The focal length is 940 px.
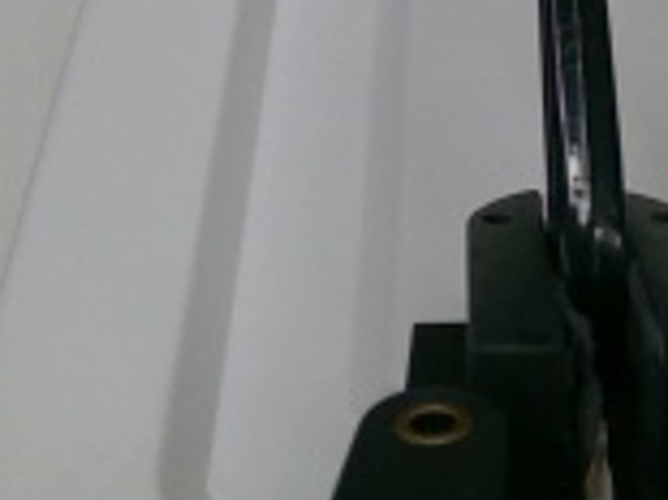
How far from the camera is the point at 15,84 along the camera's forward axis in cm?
44.5

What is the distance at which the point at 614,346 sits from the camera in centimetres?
8.5

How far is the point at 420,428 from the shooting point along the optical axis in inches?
2.82

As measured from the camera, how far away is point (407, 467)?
0.07 m
